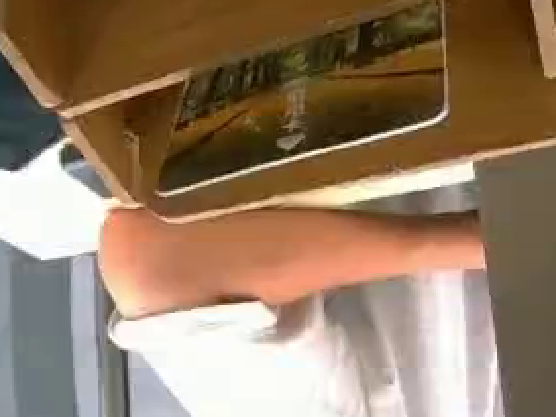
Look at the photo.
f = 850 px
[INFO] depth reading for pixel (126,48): 0.198 m
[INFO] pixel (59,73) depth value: 0.198 m
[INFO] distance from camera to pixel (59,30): 0.205 m
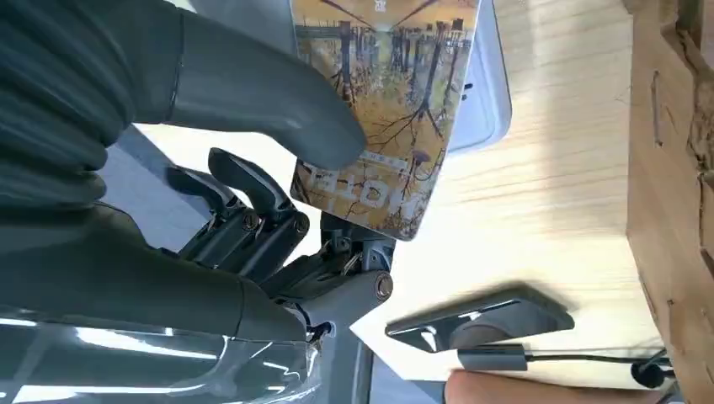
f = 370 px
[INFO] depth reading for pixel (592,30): 0.146 m
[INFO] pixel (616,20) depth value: 0.142 m
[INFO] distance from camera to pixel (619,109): 0.172 m
